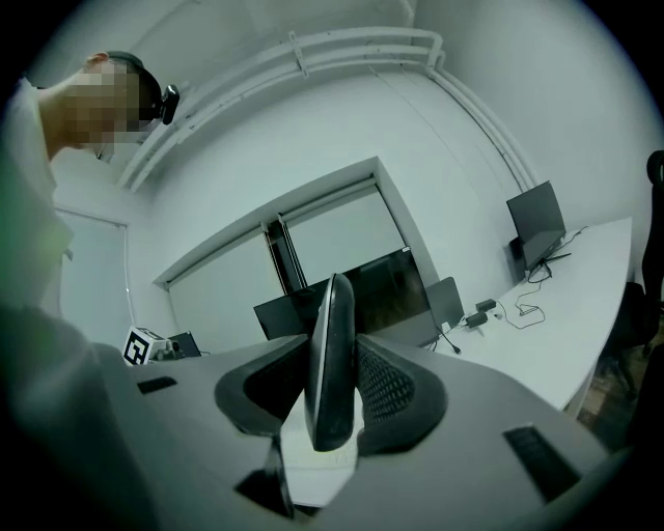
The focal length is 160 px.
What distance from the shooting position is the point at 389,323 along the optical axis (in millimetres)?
492

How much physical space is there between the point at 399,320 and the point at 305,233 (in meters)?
0.775

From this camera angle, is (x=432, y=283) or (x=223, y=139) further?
(x=223, y=139)

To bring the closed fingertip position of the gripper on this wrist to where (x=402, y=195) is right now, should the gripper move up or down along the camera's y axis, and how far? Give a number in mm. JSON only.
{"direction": "up", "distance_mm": 408}

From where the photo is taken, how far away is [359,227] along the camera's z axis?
982 millimetres

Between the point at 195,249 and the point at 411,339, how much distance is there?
4.647 feet

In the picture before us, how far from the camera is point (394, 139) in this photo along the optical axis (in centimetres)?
80.6

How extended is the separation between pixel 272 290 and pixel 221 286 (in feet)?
1.461

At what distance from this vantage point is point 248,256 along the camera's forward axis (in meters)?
1.024

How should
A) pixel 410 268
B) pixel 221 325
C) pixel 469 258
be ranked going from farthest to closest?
pixel 221 325 > pixel 469 258 > pixel 410 268

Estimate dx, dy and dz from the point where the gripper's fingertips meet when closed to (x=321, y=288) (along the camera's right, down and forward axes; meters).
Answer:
(-0.027, 0.039, 0.413)

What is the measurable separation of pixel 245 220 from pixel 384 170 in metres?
0.913

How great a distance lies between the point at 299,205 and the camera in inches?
40.17

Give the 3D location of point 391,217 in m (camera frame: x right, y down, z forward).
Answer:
(0.392, -0.288, 0.961)

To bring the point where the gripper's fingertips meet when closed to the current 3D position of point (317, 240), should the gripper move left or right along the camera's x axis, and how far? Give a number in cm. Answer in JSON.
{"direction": "left", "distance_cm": 7.9}

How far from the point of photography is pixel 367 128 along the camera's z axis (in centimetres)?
83.8

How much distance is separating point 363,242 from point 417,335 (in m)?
0.630

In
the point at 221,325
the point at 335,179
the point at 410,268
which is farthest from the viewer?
the point at 221,325

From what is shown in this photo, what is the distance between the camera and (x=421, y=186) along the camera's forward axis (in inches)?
29.83

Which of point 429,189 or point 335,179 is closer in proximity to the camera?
point 429,189

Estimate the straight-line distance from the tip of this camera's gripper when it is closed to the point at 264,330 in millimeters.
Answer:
555

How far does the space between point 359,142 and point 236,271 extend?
1200mm

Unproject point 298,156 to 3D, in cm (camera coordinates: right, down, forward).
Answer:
(-20.9, -67.4, 88.1)

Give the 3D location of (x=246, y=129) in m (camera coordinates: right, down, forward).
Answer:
(-0.715, -1.120, 0.992)

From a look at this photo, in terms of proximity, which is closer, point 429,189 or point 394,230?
point 429,189

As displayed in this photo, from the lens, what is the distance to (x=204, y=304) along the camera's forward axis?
3.445ft

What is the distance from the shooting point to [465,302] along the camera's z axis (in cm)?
68.2
